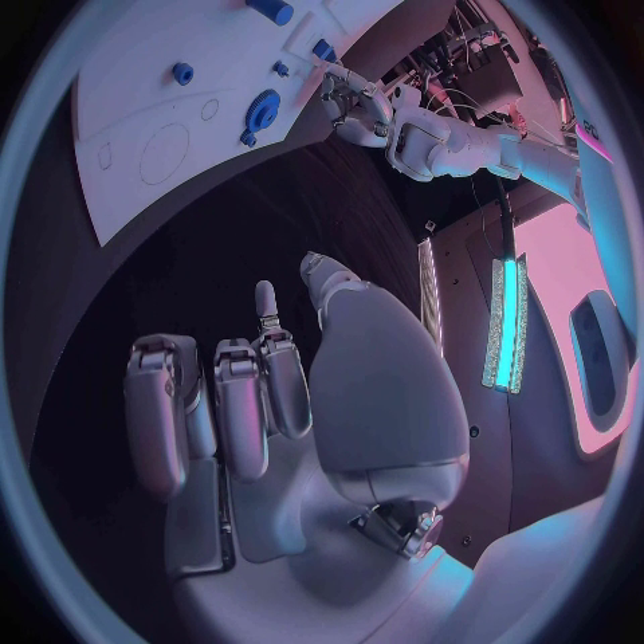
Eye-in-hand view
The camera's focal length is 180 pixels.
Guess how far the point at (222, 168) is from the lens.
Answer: Depth: 23.4 centimetres.
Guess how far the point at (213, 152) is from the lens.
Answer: Depth: 18.9 centimetres.
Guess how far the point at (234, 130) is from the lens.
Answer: Depth: 18.7 centimetres.
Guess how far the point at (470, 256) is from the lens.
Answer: Depth: 197.7 centimetres.
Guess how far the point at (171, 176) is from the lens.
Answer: Depth: 15.0 centimetres.
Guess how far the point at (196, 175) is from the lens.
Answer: Depth: 19.8 centimetres.
